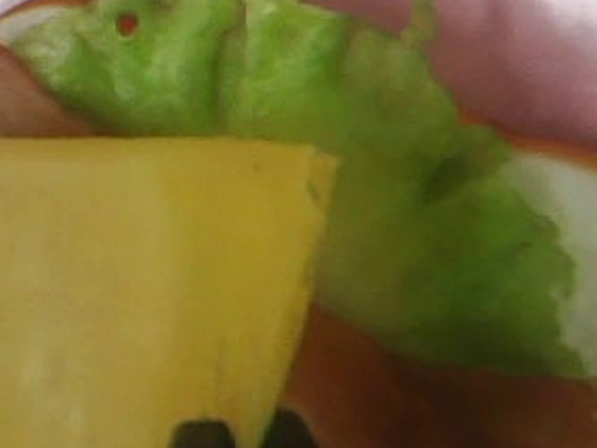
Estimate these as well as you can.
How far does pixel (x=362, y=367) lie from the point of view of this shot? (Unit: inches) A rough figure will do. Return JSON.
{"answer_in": 6}
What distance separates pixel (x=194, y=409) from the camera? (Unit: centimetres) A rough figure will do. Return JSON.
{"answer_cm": 12}
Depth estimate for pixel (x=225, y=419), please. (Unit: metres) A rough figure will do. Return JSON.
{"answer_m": 0.12}
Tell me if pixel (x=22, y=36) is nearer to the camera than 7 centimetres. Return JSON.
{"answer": false}
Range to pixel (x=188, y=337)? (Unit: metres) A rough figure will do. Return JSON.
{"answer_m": 0.12}
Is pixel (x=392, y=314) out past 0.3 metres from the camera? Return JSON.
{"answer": false}
